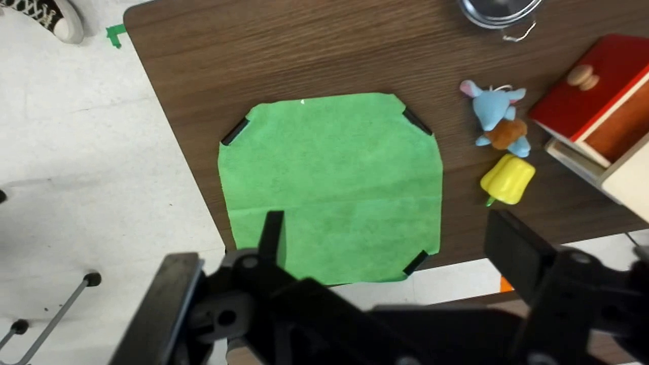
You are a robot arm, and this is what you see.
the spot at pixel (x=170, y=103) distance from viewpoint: 17.8 inches
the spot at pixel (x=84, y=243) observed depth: 56.2 inches
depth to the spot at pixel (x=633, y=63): 13.7 inches
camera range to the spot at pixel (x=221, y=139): 18.6 inches
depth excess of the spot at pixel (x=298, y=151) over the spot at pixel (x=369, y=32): 2.6 inches
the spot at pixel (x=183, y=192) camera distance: 51.8 inches
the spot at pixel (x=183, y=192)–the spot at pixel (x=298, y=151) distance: 38.1 inches
